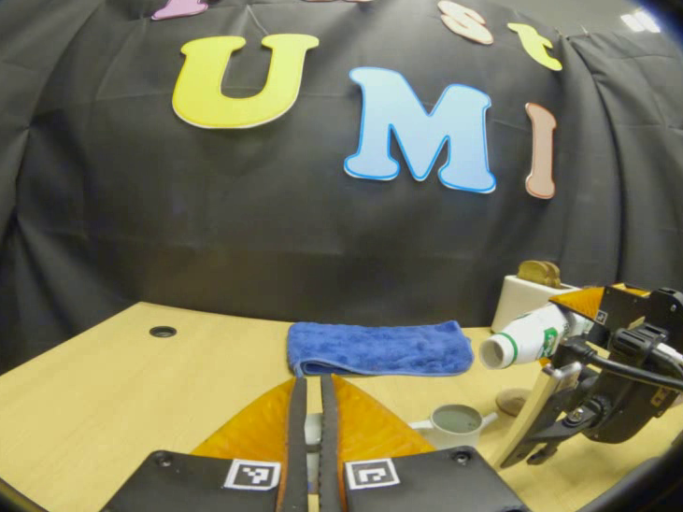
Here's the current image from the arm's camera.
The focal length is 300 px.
What distance is the teapot @ column 455, row 424 from the camera at?
1) 28 cm
2) 15 cm
3) 4 cm
4) 8 cm
=> 1)
From the camera, how far is the worktop @ column 102, row 412?
1) 13 cm
2) 24 cm
3) 7 cm
=> 2)
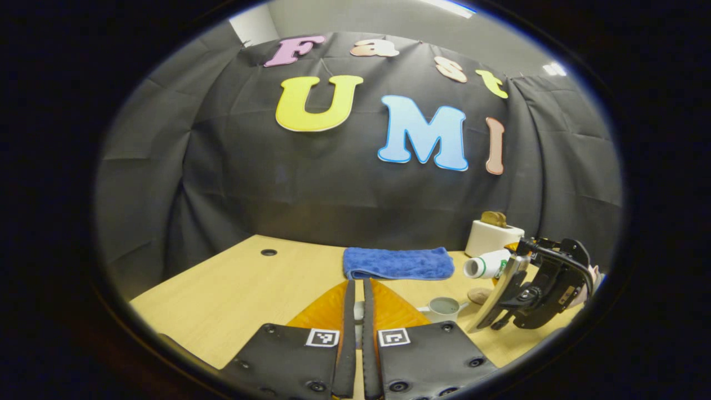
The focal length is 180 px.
What distance is the folded blue cloth @ column 397, row 263 from the camera at?
1) 216 cm
2) 136 cm
3) 53 cm
4) 85 cm
=> 3)
From the camera, how far is the wooden table @ column 239, row 294?
1) 7 cm
2) 4 cm
3) 29 cm
4) 14 cm
=> 3)
